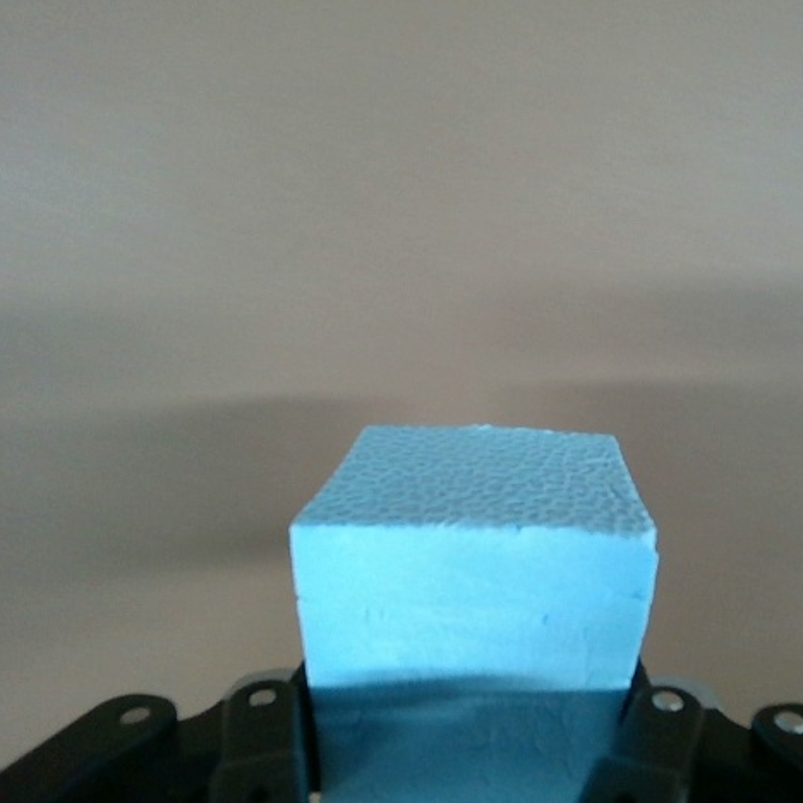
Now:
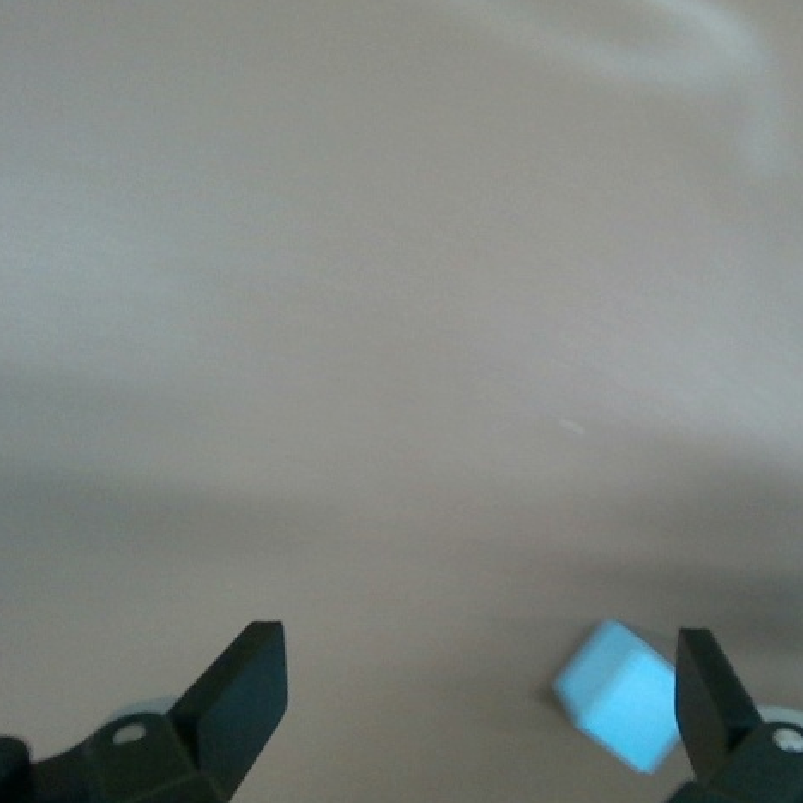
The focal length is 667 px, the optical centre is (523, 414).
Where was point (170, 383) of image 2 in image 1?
[379, 276]
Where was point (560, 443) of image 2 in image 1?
out of view
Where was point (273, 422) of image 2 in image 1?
[535, 307]
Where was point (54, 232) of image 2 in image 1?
[151, 62]
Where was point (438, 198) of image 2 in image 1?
out of view
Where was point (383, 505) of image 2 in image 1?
[700, 397]
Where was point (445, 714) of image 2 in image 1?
[802, 647]
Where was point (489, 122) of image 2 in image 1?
out of view
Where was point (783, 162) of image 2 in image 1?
out of view
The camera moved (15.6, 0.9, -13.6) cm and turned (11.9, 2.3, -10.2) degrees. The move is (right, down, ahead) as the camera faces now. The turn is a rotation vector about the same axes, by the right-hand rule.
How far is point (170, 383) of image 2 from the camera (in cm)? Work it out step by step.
Same point in image 1: (379, 276)
Lens distortion: small
With the camera's turn undone = (379, 276) rotated by (-11.9, -2.3, 10.2) degrees = (369, 390)
Parallax in x = 369 - 170 = 199 px
Pixels from centre = 369 - 523 = -154 px
Depth = (focal length * move right - pixels from centre * move ahead) / parallax = (667 * 15.6 - (-154) * (-13.6)) / 199 = (10405.2 - 2094.4) / 199 = 8310.8 / 199 = 41.8 cm
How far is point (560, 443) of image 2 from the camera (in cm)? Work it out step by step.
Same point in image 1: out of view, so can't triangulate
Depth by eye ≈ 45.9 cm
